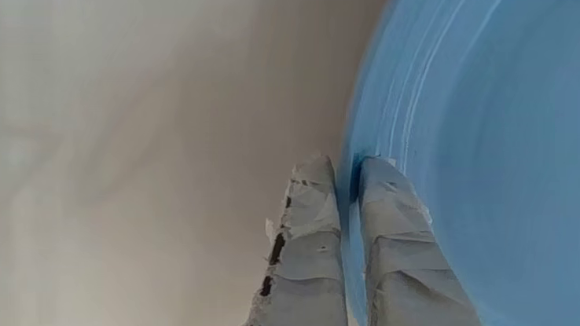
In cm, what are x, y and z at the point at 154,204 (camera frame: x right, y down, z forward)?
(-3.9, 1.2, 14.7)

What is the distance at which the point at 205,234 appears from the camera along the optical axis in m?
0.15

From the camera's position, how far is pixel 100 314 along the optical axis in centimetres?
15.4

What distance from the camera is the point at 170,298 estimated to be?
0.15 metres

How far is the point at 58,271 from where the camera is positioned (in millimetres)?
148

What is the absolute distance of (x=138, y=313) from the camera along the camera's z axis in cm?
15.4

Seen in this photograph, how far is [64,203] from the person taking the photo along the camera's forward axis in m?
0.14

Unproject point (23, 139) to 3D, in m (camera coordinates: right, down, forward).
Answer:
(-0.071, -0.006, 0.138)

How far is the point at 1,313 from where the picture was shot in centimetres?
15.4

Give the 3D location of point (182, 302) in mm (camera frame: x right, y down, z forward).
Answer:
(-33, 42, 153)

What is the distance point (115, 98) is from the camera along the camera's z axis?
0.14 m

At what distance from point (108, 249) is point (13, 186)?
0.03 meters

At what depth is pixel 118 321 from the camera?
155 mm

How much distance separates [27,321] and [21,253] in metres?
0.03
